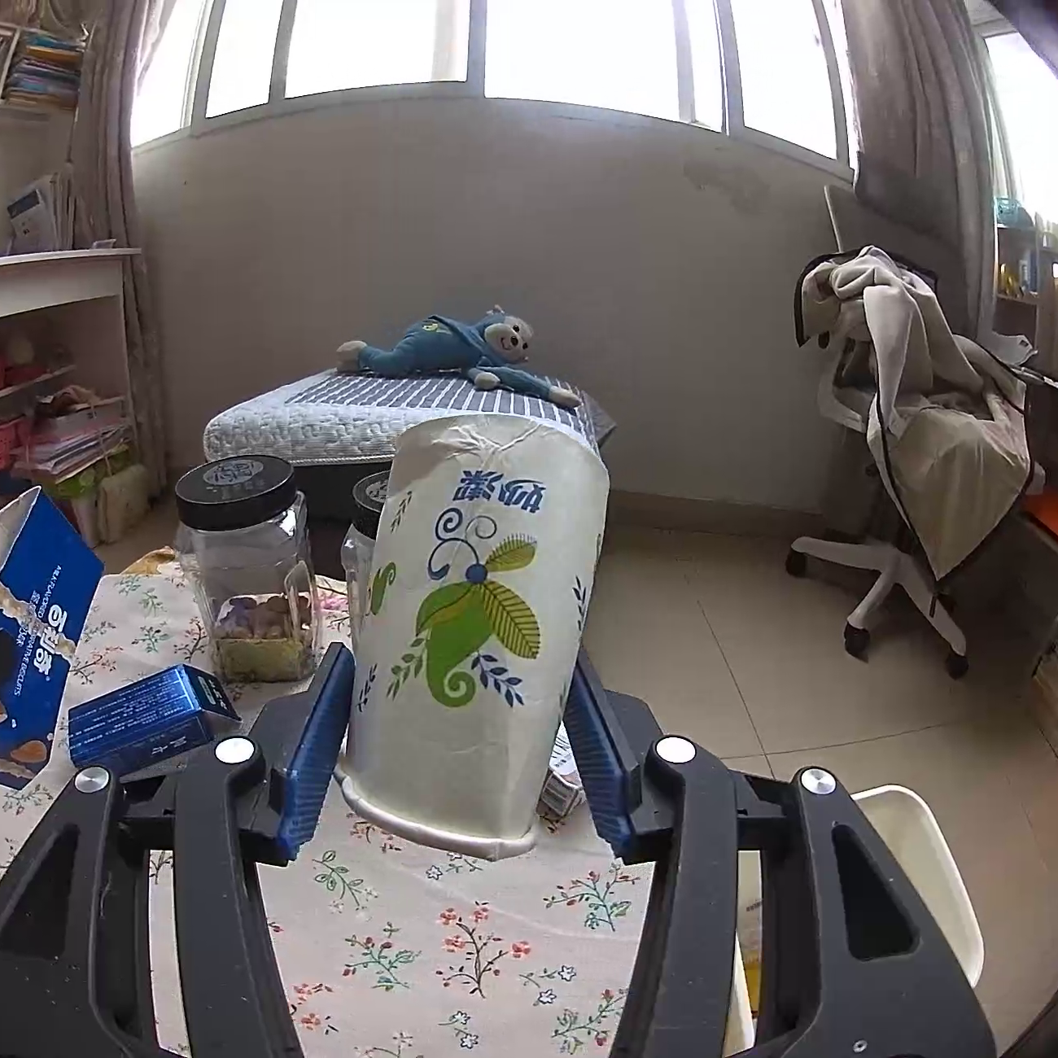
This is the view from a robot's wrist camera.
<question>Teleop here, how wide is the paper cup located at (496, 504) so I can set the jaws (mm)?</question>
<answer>Close to 41 mm.</answer>
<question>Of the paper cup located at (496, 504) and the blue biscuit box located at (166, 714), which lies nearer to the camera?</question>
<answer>The paper cup.</answer>
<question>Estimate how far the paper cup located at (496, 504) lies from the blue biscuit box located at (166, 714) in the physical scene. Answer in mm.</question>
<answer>Approximately 314 mm.</answer>
